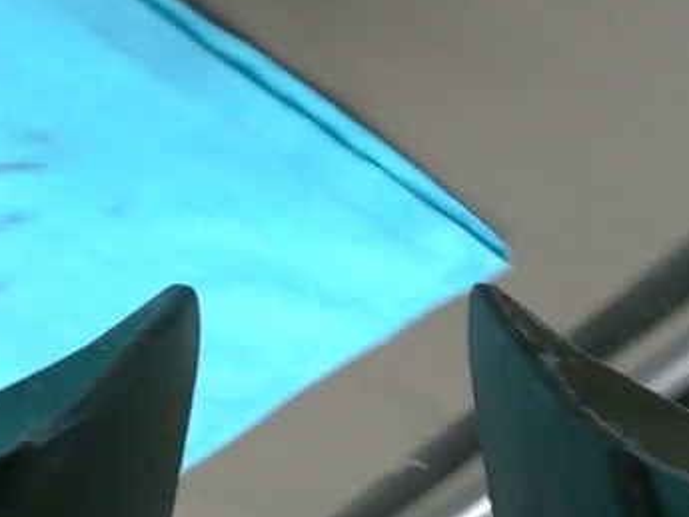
In this image, is the spot at pixel 458,490 over 80 centimeters away from the camera?
1. No 2. Yes
1.

In this image, is the spot at pixel 84,460 over 20 centimeters away from the camera?
1. No 2. Yes
1.

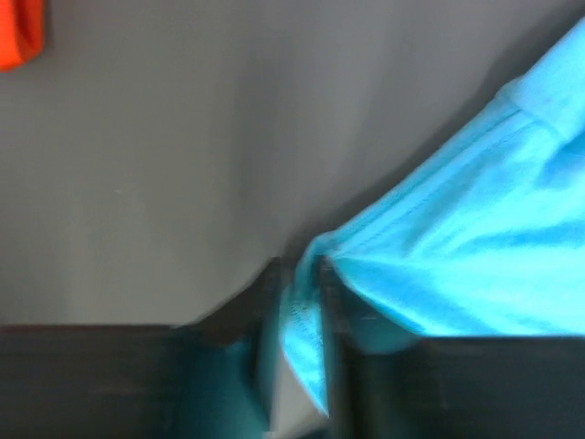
In this image, is the spot at pixel 245,198 over 26 centimeters away from the camera?
1. Yes 2. No
2.

In this image, is the spot at pixel 545,140 over 20 centimeters away from the camera?
1. No 2. Yes
1.

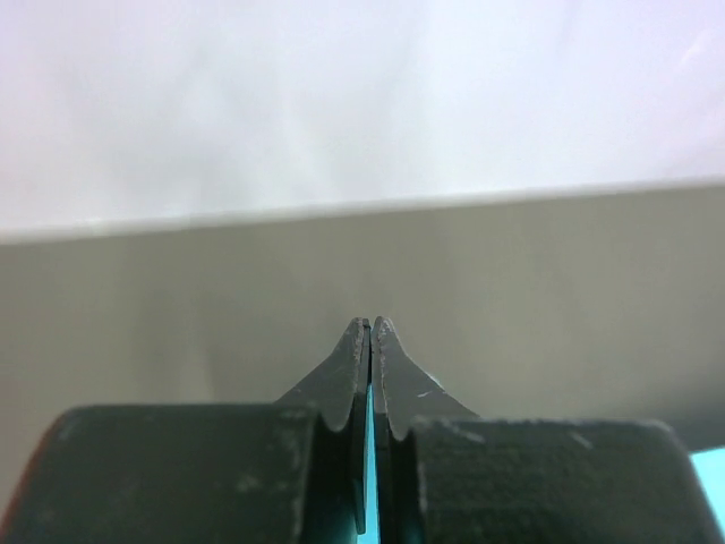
In this image, is the spot at pixel 424,379 over 6 centimeters away from the camera?
1. No 2. Yes
2.

In this image, is the spot at pixel 350,238 over 60 centimeters away from the camera?
1. Yes 2. No
2.

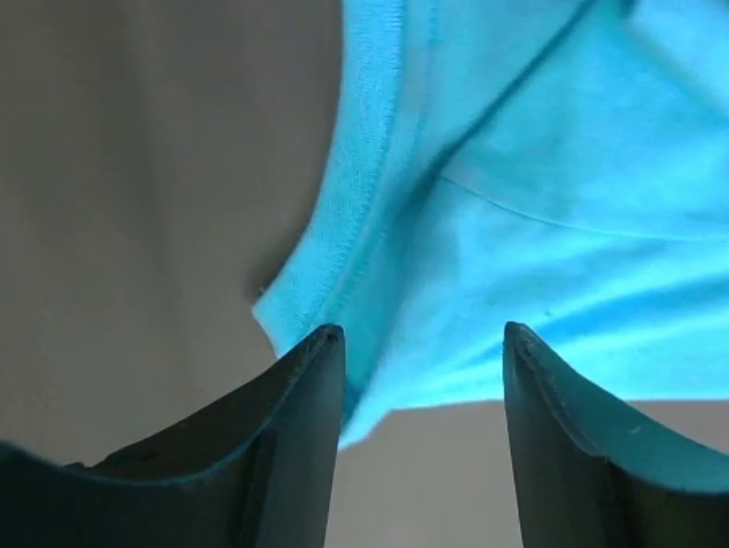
In this image, is the spot at pixel 76,0 over 9 centimeters away from the camera?
1. No 2. Yes
2.

In this image, is the spot at pixel 583,151 over 33 centimeters away from the camera?
1. Yes 2. No
2.

